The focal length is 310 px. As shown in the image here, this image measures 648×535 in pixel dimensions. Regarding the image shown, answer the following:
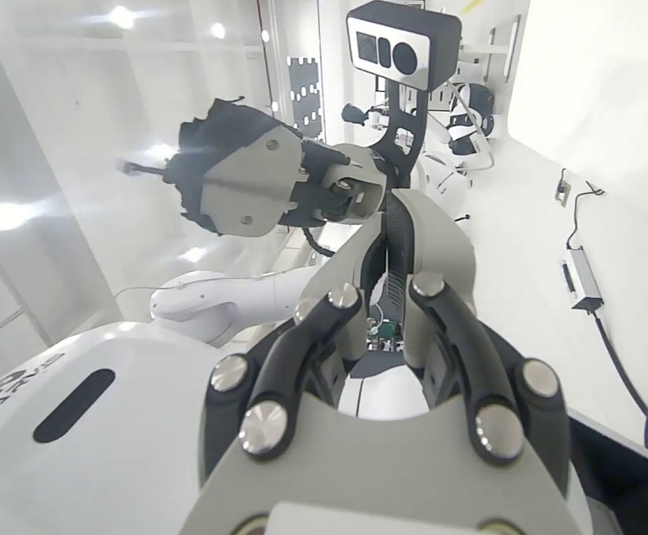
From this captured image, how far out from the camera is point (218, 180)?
154 mm

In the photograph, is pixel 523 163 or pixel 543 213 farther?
pixel 523 163

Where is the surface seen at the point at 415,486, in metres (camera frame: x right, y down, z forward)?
(0.016, 0.036, 0.057)

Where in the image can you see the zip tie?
(138, 167)

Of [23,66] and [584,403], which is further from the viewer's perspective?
[23,66]

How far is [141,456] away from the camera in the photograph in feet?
1.167

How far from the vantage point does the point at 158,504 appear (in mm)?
329

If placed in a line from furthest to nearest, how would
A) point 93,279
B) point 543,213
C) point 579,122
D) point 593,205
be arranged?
point 93,279, point 543,213, point 593,205, point 579,122

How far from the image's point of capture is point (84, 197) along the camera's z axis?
4.504 m

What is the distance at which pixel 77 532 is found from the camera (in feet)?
1.043

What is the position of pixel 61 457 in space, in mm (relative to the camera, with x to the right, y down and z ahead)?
(-216, 154, 351)

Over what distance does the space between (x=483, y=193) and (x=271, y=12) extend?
22.732 feet

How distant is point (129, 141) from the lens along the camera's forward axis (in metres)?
4.796

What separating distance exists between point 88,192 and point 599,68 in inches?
213.59

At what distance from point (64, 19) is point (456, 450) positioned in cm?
584.3

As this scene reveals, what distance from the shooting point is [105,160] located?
460.1 centimetres

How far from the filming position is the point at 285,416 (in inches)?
2.70

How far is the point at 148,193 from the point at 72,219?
974 millimetres
